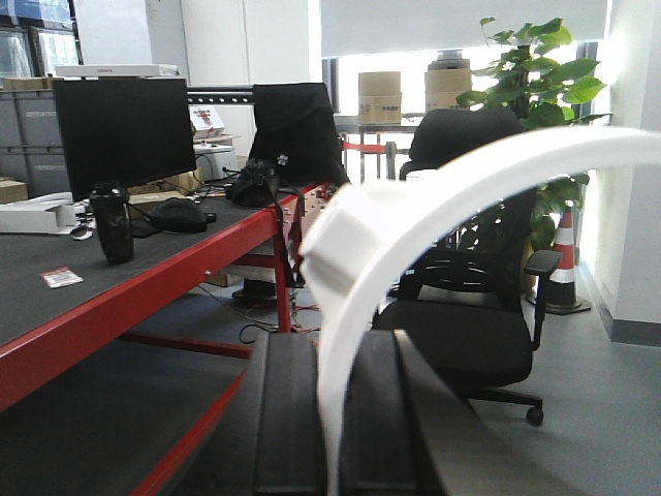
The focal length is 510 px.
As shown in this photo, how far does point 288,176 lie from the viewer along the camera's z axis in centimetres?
233.1

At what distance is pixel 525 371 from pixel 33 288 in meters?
1.289

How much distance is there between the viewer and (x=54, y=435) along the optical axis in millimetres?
1874

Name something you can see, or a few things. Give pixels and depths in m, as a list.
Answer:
- monitor [125,133]: 1.515 m
- wider collar [351,233]: 0.089 m
- dark bottle [113,222]: 1.287 m

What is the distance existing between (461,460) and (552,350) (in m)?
2.475

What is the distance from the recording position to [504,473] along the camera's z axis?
0.066 m

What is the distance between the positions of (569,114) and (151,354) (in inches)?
93.93

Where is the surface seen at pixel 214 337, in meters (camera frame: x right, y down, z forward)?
(-0.557, 0.517, 2.521)

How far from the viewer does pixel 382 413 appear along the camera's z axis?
0.279ft

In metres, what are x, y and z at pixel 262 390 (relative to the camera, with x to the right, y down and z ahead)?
(-0.011, 0.027, 0.089)

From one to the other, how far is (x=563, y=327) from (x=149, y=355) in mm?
1961

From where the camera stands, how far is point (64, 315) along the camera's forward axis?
1.042 metres

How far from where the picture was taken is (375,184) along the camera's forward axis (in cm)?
9.8

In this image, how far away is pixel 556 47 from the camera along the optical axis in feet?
8.593

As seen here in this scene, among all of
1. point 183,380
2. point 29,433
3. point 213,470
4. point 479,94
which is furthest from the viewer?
point 479,94

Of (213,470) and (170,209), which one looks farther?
(170,209)

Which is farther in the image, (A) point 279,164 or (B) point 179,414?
(A) point 279,164

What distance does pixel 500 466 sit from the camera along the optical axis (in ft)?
0.221
